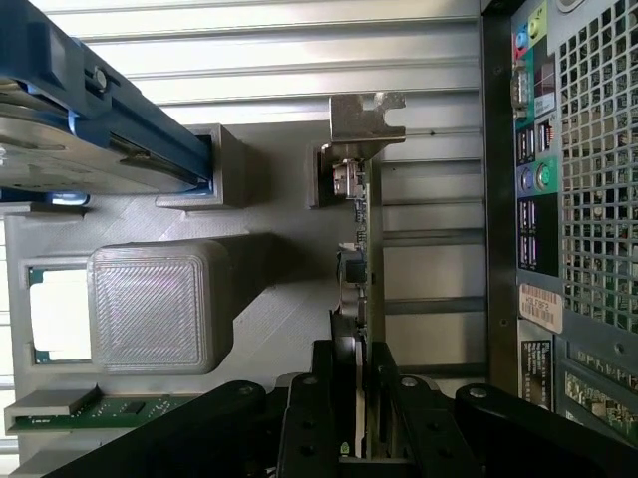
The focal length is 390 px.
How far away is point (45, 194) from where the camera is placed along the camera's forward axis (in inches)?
8.27

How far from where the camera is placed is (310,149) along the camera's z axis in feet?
0.60

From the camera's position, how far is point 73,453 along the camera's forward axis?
0.731 ft

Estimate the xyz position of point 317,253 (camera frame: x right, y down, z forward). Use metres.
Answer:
(0.000, 0.006, 0.224)

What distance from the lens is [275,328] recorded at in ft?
0.74

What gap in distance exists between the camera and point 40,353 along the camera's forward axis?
0.714 ft

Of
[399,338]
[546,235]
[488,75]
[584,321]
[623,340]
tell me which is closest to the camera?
[623,340]

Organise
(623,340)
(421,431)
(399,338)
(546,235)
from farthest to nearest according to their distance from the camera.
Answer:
(399,338) → (546,235) → (623,340) → (421,431)

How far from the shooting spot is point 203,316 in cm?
8.3

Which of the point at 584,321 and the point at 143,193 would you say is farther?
the point at 143,193

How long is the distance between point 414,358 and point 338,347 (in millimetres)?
106

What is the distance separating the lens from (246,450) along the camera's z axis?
9.7cm

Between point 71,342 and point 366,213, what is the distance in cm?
18.1

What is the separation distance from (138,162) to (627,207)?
167 mm

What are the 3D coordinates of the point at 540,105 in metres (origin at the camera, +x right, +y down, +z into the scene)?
(0.102, -0.064, 0.179)

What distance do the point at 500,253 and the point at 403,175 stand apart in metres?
0.07

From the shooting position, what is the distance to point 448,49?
22.3 centimetres

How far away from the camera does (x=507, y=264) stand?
0.21m

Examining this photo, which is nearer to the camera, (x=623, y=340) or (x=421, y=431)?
(x=421, y=431)

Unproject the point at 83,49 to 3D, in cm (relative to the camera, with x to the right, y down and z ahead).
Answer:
(-5.4, -4.5, 8.9)

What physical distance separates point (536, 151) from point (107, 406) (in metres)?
0.26

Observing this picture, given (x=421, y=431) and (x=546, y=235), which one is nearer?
(x=421, y=431)

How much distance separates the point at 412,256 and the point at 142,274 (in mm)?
173
